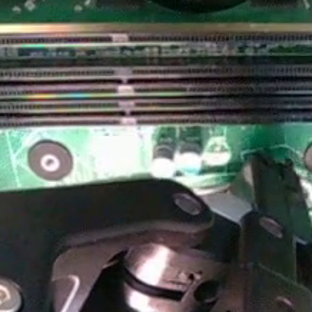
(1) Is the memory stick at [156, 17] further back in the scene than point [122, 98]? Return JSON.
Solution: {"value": false}
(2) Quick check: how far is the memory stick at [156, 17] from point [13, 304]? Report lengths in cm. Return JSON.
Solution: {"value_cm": 5.7}
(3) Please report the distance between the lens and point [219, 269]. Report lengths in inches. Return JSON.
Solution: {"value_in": 4.3}
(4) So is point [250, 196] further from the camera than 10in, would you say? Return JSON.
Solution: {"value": false}
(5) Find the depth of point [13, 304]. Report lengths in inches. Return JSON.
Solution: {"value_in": 2.8}
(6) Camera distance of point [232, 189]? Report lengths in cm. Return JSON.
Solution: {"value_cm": 15.1}
